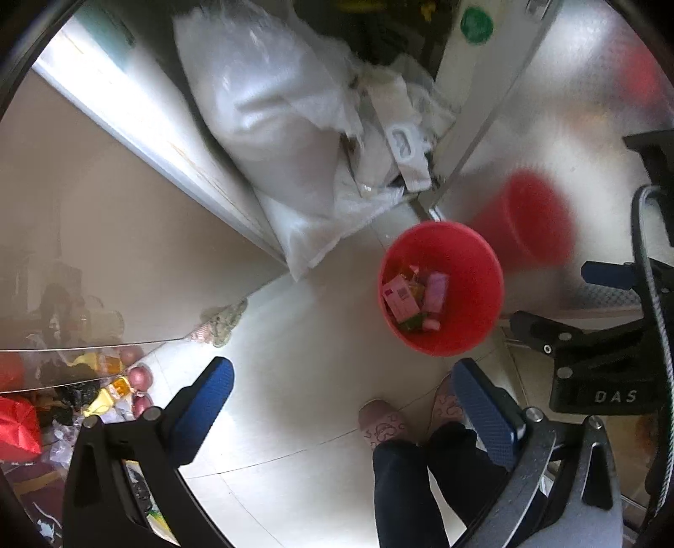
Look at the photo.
Is the surface at (341,302) more in the foreground than the surface at (482,92)? Answer in JSON.
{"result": false}

Is the surface at (326,289) more in the foreground than the surface at (266,160)? Answer in JSON.
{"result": false}

Is the surface at (351,441) more in the foreground than the surface at (519,307)? Answer in JSON.
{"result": false}

Any idea how far the surface at (482,92) is from the surface at (266,160)? (in m) Roughly is fine. Answer in JSON.
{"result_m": 0.30}

